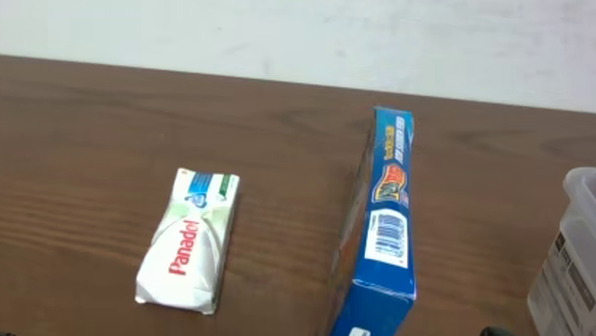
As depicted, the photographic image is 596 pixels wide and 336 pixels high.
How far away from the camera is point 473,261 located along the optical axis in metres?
0.369

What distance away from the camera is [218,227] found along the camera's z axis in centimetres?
32.3

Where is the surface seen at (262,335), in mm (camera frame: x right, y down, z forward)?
(-22, 103, 287)

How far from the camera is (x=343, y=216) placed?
396 millimetres

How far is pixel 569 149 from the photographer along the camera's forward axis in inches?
21.07

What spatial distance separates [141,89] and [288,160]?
0.732ft

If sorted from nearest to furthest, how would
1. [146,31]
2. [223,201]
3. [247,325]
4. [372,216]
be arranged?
[372,216] < [247,325] < [223,201] < [146,31]

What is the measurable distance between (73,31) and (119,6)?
0.076 m

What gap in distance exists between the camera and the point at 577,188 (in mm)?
285

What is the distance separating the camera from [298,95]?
1.921 ft

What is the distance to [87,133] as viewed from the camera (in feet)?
1.517

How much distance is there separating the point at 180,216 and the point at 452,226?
22.2cm

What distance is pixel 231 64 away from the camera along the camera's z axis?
59.8 centimetres

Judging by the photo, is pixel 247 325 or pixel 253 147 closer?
pixel 247 325

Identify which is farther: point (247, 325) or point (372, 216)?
point (247, 325)

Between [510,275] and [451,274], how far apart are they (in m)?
0.044

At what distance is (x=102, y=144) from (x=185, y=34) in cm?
20.0

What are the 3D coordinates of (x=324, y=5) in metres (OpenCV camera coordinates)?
(0.028, -0.185, 0.553)

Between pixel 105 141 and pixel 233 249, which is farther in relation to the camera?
pixel 105 141

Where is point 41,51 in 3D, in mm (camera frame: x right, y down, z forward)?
(-343, -157, 597)

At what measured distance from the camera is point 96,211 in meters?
0.364

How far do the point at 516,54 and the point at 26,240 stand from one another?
21.58 inches

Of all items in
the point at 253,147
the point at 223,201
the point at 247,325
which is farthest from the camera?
the point at 253,147
